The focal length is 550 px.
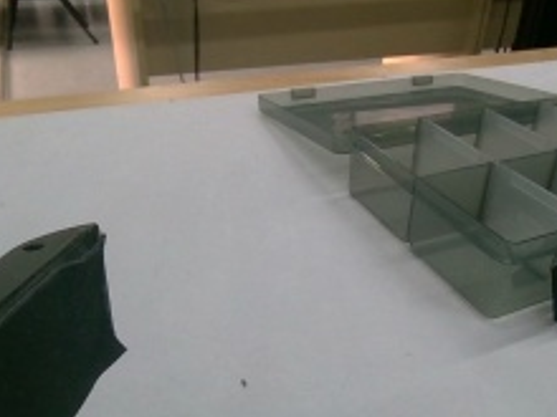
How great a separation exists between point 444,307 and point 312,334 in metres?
0.063

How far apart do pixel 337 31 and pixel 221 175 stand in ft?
4.942

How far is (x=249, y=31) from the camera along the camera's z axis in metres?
1.664

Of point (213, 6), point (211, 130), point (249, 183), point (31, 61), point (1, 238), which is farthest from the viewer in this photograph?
point (31, 61)

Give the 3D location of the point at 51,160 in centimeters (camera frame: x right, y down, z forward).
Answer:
(-14.4, -3.0, 36.5)

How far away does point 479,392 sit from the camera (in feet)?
0.658

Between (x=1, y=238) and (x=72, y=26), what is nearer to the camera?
(x=1, y=238)

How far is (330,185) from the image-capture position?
338 mm

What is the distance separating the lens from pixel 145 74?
65.42 inches

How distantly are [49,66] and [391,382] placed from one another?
9.887ft

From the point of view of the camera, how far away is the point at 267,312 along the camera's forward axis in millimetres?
241

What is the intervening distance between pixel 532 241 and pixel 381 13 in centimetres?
167.7

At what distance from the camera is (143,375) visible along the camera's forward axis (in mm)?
210

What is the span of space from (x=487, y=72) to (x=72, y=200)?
42.9 cm

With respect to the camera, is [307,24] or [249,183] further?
[307,24]

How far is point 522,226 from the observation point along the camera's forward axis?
26.0 cm

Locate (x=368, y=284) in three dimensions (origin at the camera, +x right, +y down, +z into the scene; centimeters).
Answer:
(4.3, 3.6, 25.6)

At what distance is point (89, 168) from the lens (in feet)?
1.168

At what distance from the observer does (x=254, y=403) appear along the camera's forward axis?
19.8 centimetres

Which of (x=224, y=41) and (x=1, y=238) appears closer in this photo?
(x=1, y=238)

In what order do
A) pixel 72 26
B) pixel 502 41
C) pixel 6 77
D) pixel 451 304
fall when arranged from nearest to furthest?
1. pixel 451 304
2. pixel 502 41
3. pixel 6 77
4. pixel 72 26

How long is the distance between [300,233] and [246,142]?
119mm

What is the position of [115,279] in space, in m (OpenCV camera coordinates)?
(-0.075, 0.033, 0.261)
